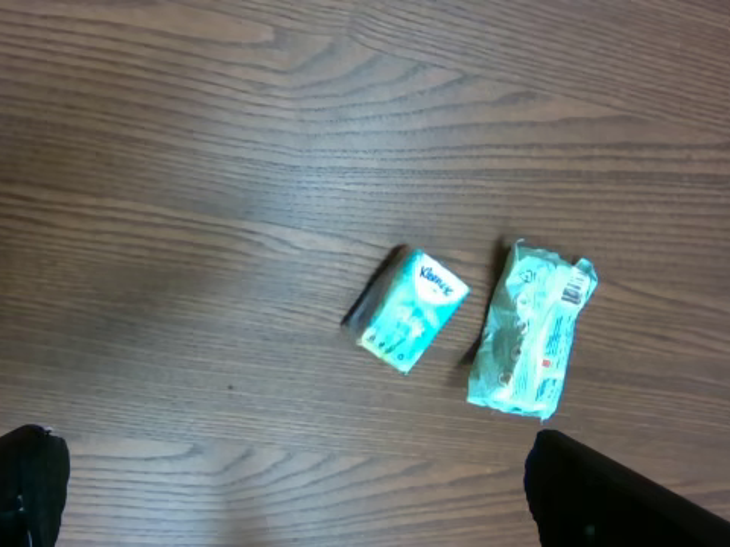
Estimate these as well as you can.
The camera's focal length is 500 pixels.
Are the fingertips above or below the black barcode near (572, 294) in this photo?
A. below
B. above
A
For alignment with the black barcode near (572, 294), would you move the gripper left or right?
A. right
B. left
A
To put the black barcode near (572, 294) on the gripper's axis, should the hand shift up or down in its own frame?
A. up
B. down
B
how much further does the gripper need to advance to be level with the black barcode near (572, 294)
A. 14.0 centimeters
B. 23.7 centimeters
B
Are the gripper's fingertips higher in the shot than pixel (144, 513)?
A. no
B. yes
B
